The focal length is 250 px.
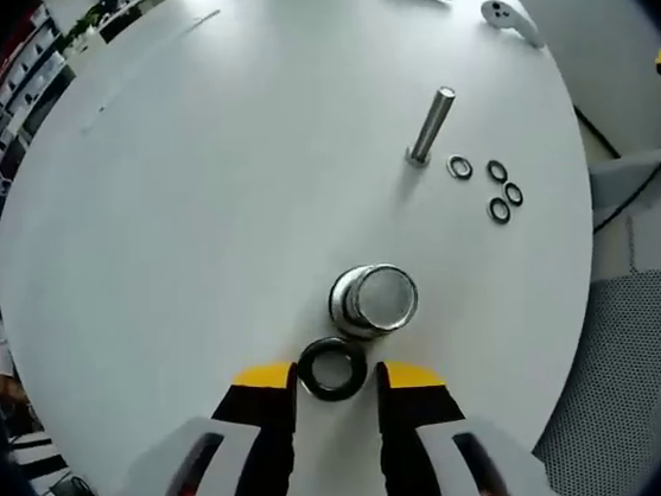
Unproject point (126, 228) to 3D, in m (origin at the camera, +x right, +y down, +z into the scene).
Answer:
(-0.168, -0.017, 0.157)

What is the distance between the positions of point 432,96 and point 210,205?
198mm

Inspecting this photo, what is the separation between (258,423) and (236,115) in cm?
20.7

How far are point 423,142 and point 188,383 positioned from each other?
21.2 cm

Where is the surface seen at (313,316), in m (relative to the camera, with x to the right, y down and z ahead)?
(-0.009, 0.038, 0.136)

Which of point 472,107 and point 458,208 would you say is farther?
point 472,107

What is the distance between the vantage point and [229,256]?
147 millimetres

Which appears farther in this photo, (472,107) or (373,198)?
(472,107)

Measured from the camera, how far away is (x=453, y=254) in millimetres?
142

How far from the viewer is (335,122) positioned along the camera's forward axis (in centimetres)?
16.9

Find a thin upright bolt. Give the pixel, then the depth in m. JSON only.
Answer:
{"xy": [430, 124], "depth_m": 0.116}

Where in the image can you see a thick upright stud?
(374, 299)

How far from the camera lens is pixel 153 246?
15.1 cm

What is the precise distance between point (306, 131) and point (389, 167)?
0.214ft

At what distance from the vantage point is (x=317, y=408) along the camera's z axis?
123 millimetres

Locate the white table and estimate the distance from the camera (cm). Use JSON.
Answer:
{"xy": [198, 201], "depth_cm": 15.8}

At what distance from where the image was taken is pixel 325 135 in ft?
0.545

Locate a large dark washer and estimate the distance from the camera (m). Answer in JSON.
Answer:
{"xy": [332, 369], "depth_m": 0.124}

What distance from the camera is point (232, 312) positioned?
0.138m

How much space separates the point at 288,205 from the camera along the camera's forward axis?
153mm
